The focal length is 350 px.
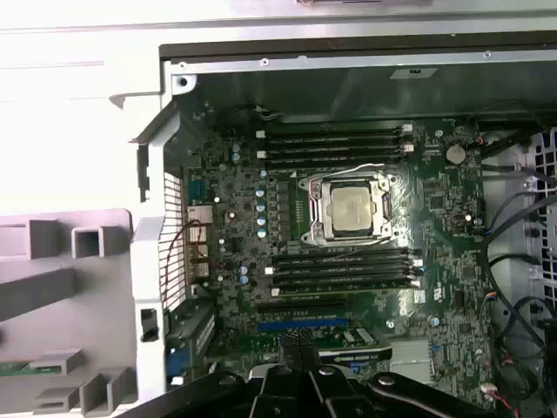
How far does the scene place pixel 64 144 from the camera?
0.251 m

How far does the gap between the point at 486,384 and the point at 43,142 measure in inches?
13.69

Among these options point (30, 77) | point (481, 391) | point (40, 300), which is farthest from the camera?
point (30, 77)

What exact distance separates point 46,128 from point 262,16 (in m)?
0.179

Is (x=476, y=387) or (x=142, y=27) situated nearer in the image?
(x=476, y=387)

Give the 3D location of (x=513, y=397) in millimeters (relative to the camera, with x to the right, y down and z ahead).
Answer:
(151, 117, 217)

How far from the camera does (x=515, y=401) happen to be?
21.6cm

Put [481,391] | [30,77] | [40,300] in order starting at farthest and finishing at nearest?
[30,77], [481,391], [40,300]

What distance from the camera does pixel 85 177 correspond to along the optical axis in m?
0.248

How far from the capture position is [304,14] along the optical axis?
0.240 metres

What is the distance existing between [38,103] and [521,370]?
38.1 cm

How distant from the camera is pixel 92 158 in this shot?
0.822ft

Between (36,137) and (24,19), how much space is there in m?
0.089

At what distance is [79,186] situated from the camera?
0.808 ft

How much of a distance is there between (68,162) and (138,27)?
4.44 inches

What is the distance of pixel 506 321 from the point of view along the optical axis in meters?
0.222

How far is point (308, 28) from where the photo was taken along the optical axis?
0.239 metres

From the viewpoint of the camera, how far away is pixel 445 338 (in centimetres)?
22.1

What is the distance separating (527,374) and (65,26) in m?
0.401

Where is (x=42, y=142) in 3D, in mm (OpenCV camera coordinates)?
(-172, -52, 251)

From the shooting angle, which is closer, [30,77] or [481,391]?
[481,391]

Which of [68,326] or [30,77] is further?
[30,77]

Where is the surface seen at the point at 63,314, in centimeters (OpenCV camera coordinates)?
(-13.7, 6.6, 21.9)
